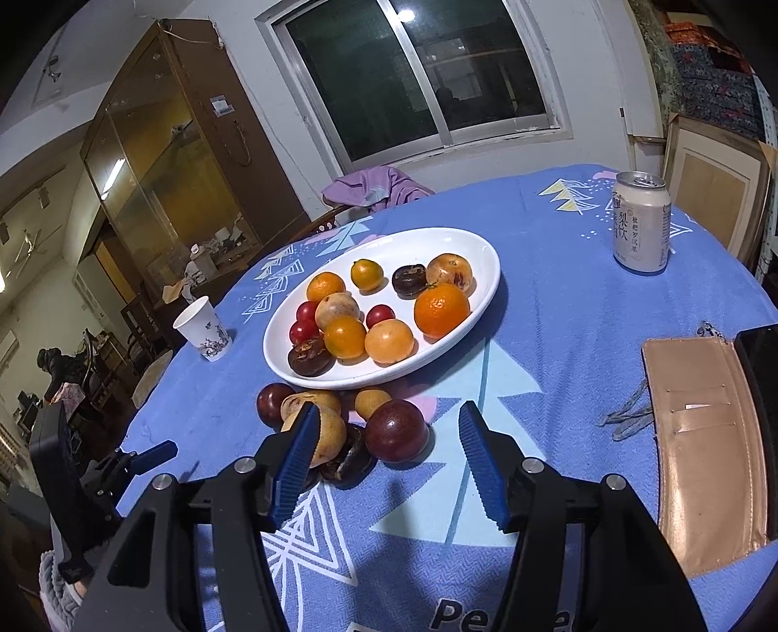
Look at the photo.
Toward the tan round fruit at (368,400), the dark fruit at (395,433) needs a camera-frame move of 0.018 metres to the left, 0.011 metres up and 0.037 metres forward.
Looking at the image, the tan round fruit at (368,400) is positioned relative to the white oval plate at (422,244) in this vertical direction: down.
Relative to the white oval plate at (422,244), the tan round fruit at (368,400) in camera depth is closer.
